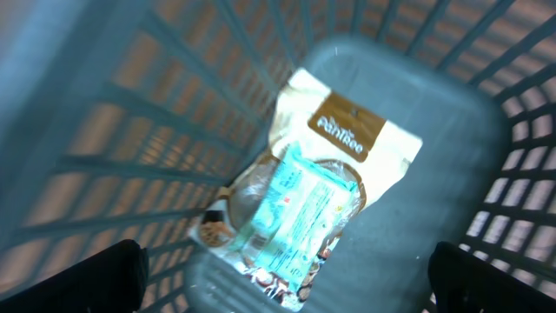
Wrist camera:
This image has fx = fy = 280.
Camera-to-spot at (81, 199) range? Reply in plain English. Around 14.0 centimetres.
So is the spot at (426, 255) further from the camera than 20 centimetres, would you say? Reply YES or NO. YES.
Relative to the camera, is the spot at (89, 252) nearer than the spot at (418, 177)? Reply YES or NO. YES.
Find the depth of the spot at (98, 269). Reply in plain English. Maybe 7.3 centimetres.
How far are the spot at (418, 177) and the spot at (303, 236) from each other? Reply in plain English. Close to 14.2 centimetres.
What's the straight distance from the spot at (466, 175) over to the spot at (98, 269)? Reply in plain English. It comes to 32.8 centimetres.
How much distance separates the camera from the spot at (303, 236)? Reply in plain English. I'd estimate 26.2 centimetres.
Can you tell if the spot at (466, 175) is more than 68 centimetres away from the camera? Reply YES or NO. NO.
